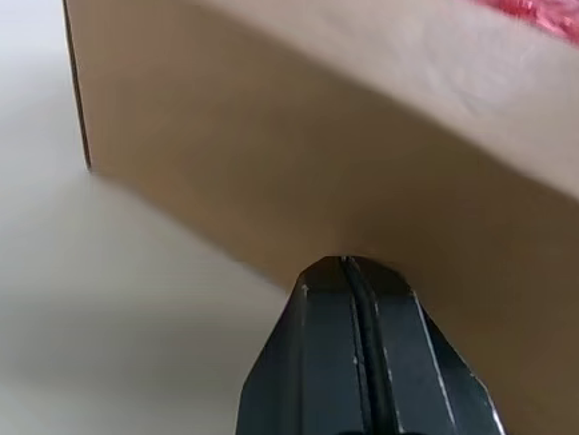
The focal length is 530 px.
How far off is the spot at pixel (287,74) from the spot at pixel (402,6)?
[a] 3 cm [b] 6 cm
[a]

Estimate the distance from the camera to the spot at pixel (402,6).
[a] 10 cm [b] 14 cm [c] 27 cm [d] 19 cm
[a]

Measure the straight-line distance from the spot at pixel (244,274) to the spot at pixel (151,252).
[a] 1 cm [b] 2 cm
[b]

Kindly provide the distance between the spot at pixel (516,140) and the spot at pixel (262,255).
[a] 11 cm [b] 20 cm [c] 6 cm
[c]

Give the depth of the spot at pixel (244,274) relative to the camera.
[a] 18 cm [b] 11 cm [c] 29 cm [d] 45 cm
[b]

